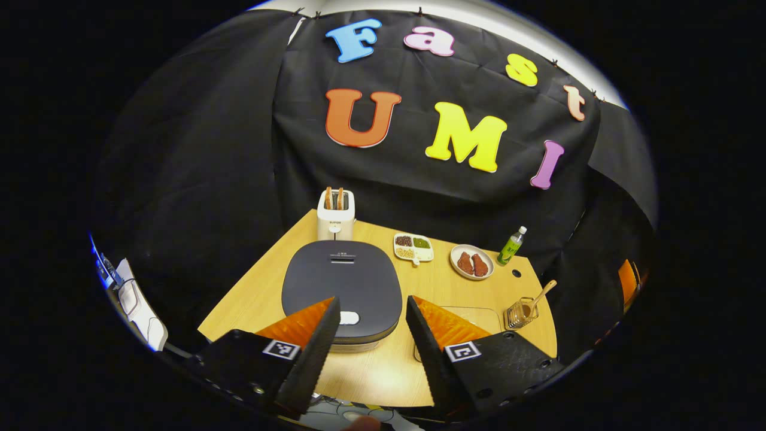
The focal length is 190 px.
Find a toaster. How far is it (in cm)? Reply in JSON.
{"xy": [336, 219], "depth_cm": 53.4}
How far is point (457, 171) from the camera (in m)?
0.747
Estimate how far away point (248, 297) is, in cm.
37.5
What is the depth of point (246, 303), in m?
0.355
